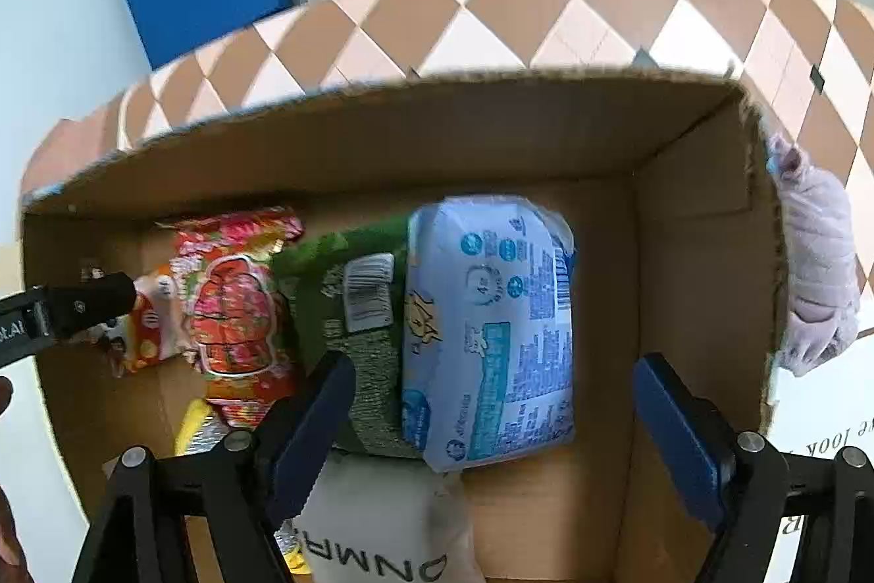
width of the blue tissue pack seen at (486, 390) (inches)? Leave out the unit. 2.4
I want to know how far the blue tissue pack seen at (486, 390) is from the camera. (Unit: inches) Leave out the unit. 5.0
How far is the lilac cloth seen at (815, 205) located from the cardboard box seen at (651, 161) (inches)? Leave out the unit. 3.4
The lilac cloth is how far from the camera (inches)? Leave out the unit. 5.5
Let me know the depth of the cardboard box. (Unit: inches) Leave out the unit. 5.7
